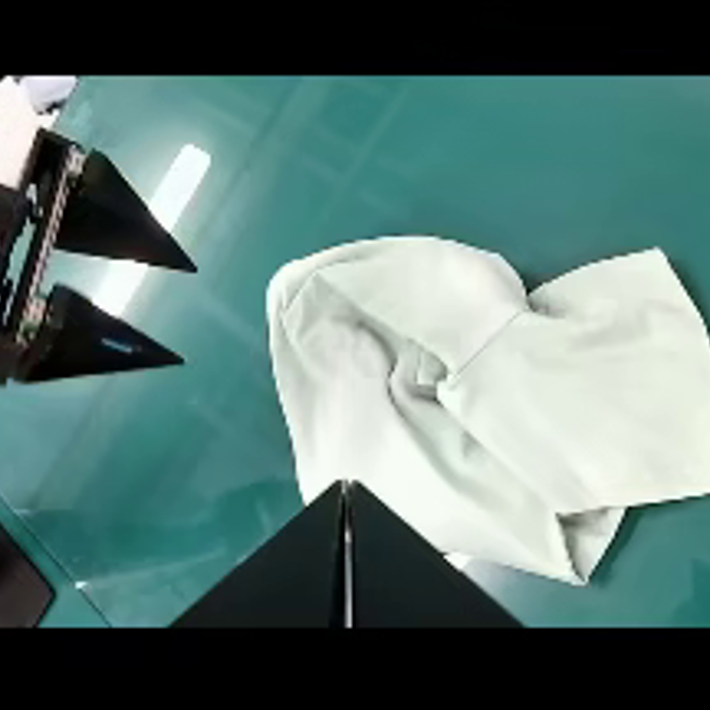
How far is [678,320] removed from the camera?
0.505 m

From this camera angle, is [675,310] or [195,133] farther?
[195,133]

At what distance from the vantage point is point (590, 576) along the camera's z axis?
0.502 metres

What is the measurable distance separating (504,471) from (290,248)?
277 millimetres

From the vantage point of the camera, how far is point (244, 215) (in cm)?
70.9

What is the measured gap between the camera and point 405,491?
1.871 feet

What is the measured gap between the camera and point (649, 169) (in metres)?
0.551

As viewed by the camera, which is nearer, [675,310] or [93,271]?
[675,310]

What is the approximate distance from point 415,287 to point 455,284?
32 mm

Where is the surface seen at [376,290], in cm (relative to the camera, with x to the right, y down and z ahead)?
(1.6, -5.0, 59.3)

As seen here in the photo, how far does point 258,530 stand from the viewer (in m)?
0.621

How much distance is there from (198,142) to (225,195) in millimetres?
75

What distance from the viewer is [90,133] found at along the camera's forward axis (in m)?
0.839

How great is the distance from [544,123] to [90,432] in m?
0.498

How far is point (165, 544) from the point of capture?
0.660 meters

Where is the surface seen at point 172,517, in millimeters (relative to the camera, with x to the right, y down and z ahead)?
(-164, 146, 663)

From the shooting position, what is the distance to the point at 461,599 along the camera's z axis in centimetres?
10.9

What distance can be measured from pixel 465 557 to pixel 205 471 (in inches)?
9.68

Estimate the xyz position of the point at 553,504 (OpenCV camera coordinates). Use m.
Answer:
(0.136, 0.103, 0.521)

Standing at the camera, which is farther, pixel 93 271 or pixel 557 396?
pixel 93 271

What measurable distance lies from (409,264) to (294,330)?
0.116 m
